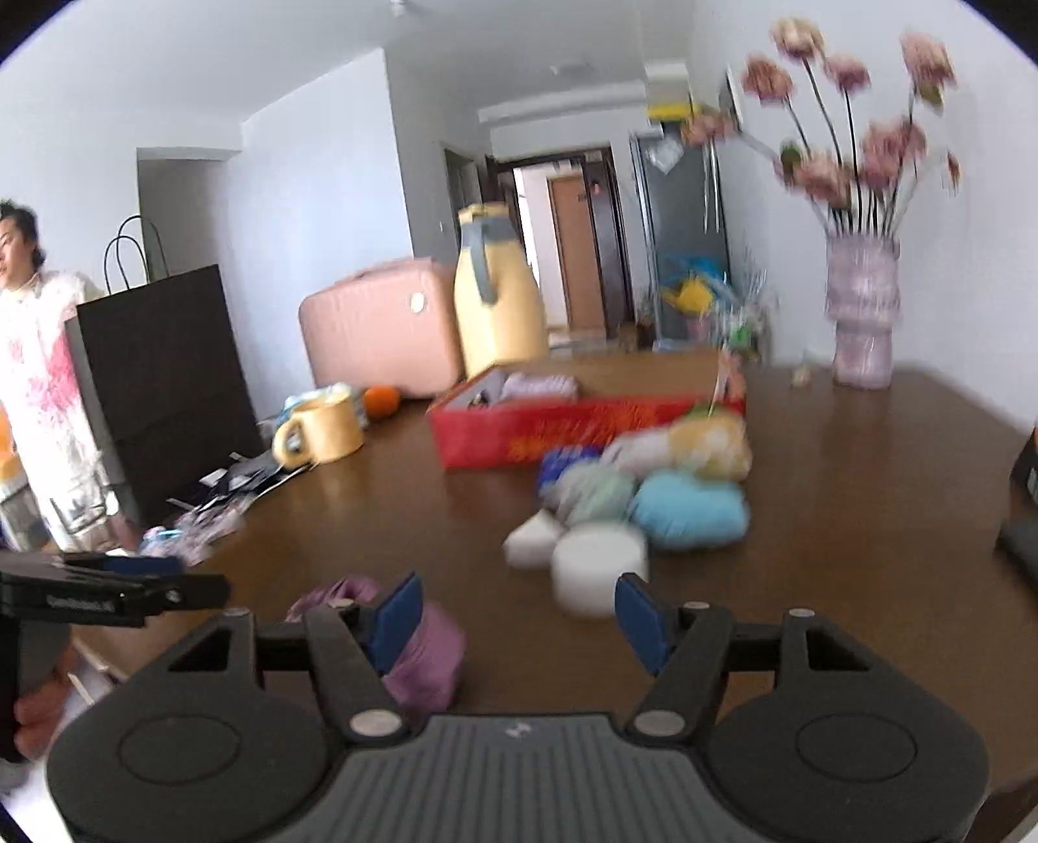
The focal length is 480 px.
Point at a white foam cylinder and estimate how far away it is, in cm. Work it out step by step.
Position in the image: (592, 554)
Endpoints: (551, 569), (647, 569)
Size in the image = 647 - 551 = 96 px
Real size ~ 6.0 cm
Depth = focal length * real size / size in the image = 480 * 6.0 / 96 = 30.0 cm
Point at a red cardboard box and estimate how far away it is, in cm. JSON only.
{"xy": [672, 379], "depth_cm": 64.1}
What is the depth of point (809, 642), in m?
0.083
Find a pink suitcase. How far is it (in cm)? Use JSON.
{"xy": [383, 326], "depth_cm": 79.1}
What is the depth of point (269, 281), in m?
3.104
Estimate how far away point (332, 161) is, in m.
2.621
